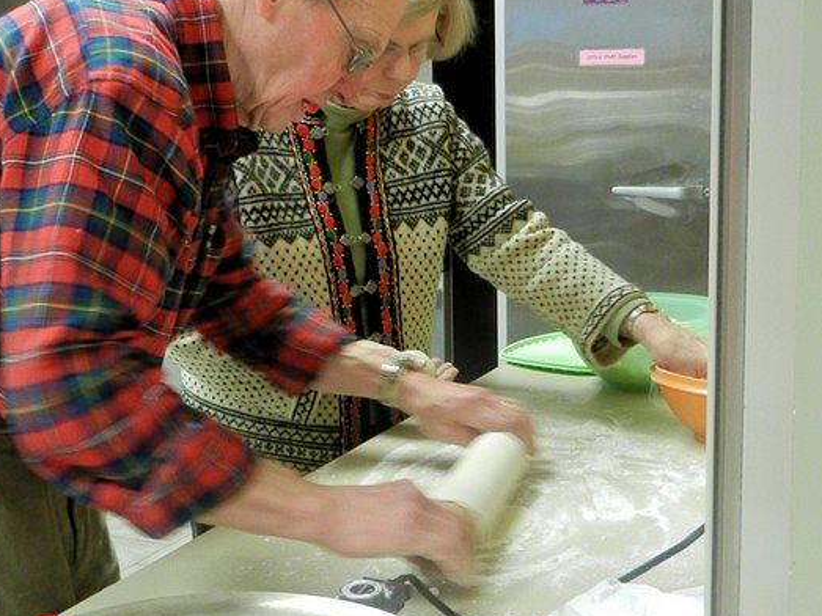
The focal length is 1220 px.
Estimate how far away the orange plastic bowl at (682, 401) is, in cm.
160.1
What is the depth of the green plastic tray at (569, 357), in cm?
210.0
